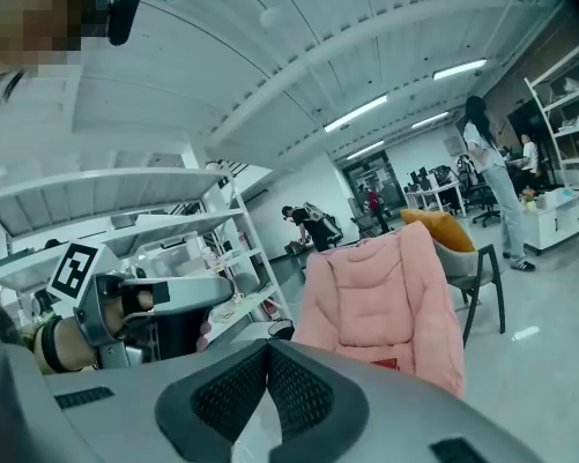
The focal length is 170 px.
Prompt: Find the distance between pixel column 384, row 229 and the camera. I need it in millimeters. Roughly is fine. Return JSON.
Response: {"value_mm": 4527}

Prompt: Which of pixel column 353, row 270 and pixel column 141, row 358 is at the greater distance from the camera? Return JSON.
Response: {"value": "pixel column 353, row 270"}

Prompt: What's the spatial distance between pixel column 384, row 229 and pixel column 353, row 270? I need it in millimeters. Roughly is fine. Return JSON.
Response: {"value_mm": 4308}

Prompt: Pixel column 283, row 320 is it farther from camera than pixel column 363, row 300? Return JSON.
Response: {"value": true}

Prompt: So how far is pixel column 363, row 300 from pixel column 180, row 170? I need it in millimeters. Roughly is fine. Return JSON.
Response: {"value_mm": 1577}

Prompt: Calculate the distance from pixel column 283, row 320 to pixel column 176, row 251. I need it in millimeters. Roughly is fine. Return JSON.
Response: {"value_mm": 1098}

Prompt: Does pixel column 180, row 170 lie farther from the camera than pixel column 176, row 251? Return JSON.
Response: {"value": true}

